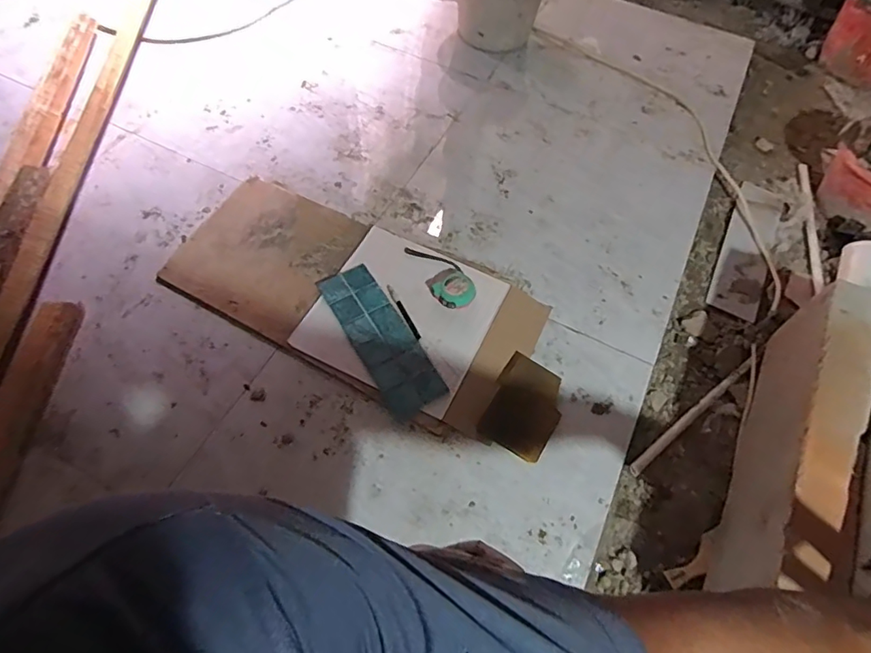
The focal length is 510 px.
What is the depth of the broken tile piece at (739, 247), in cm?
112.1
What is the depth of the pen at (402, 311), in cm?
91.9
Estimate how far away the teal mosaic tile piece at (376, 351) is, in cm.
89.4
